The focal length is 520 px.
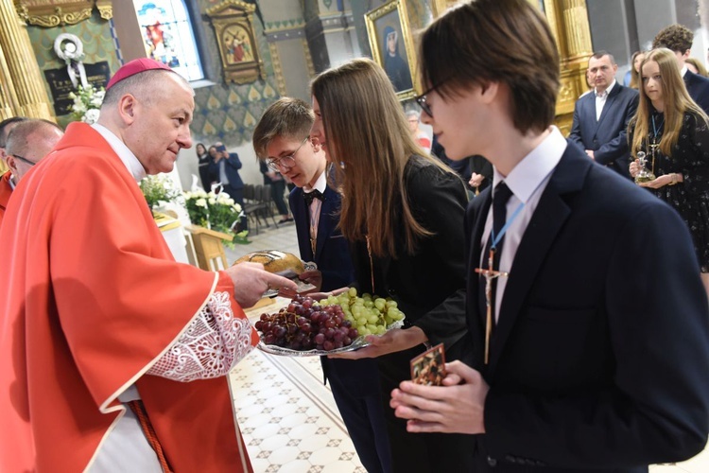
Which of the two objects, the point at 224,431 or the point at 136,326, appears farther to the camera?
the point at 224,431

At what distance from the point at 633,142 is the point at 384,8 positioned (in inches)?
272

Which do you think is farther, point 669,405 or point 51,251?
point 51,251

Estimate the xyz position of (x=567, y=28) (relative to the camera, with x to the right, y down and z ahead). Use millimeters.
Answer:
(3010, -2930, 7340)

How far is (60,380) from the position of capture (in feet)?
4.74

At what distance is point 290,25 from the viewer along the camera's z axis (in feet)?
53.9

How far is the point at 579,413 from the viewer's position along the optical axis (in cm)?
94

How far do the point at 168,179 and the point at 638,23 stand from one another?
22.6ft

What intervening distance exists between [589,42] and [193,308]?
299 inches

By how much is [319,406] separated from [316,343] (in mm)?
2475

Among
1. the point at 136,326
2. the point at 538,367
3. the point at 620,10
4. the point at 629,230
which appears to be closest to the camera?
the point at 629,230

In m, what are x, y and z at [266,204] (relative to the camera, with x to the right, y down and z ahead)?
(-2.50, -0.90, 14.70)

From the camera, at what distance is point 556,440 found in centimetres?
95

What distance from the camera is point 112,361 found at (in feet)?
4.62

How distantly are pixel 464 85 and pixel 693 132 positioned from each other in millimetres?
3415

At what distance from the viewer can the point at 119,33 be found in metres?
8.42

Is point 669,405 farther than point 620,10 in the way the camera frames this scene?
No

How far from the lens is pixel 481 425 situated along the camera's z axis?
1.02m

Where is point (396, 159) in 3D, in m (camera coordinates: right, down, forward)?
(0.14, -0.26, 1.73)

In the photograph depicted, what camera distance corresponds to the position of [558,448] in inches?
37.5

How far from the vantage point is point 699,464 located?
2.57 metres

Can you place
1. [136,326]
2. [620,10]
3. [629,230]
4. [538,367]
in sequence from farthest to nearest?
[620,10]
[136,326]
[538,367]
[629,230]

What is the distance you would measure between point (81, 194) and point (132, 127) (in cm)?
37
